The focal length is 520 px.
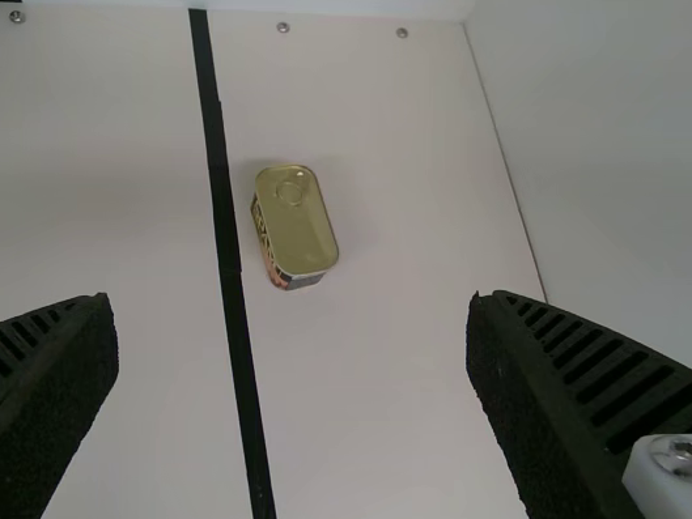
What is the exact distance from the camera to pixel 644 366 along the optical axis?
82 mm

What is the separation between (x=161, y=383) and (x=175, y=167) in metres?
0.196

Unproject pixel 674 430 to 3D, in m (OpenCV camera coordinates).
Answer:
(0.045, 0.024, 0.071)

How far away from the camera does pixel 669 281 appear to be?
15.97 inches

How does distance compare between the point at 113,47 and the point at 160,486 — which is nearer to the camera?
the point at 160,486

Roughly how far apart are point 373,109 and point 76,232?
31.9cm

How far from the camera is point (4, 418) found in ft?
0.237

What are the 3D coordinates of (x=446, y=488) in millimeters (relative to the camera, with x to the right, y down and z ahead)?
(86, 196, 436)

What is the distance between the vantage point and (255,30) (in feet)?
1.806

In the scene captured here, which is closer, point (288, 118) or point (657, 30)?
point (657, 30)

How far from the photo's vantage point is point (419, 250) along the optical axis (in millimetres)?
511

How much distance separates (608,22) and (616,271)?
0.686 ft

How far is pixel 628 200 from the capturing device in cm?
43.4

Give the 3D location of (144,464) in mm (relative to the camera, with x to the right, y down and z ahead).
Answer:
(-153, 156, 379)

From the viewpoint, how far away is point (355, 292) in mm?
476

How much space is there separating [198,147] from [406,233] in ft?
0.711

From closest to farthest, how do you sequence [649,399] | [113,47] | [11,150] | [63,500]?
[649,399]
[63,500]
[11,150]
[113,47]

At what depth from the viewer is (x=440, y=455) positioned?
0.444 metres

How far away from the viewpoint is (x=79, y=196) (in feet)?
1.436

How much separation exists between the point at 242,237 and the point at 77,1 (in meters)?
0.293

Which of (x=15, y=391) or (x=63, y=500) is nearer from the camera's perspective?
(x=15, y=391)

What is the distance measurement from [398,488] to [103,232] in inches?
13.00

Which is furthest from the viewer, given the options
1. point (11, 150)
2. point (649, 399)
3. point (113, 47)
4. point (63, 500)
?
point (113, 47)
